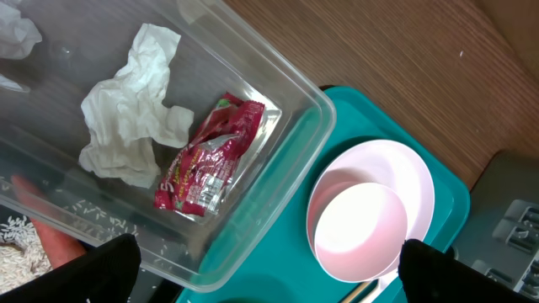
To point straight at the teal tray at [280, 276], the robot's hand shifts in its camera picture down.
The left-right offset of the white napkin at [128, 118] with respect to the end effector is 0.126 m left.
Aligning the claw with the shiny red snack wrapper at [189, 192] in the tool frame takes 0.074 m left and 0.073 m down.
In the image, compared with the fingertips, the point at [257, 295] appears lower.
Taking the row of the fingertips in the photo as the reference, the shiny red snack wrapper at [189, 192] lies above it.
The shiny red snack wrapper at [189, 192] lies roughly 0.175 m from the fingertips.
